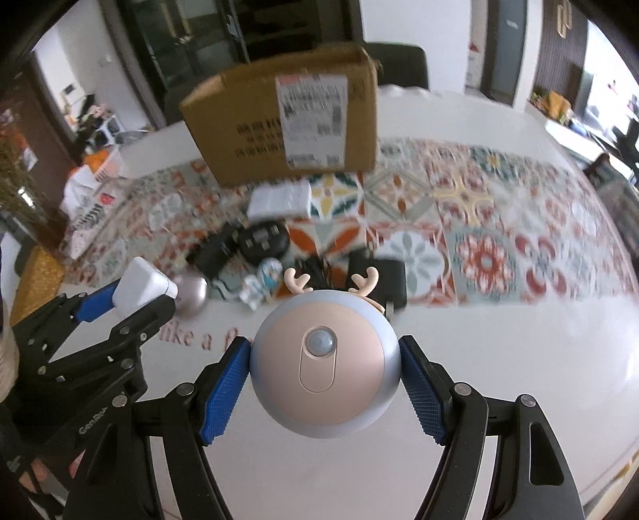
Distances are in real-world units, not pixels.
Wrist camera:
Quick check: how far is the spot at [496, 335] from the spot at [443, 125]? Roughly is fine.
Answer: 399 millimetres.
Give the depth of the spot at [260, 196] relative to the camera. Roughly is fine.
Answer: 292 millimetres.
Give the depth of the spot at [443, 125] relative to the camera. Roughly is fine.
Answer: 371 millimetres.
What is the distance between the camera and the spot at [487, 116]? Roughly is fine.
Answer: 393 millimetres.
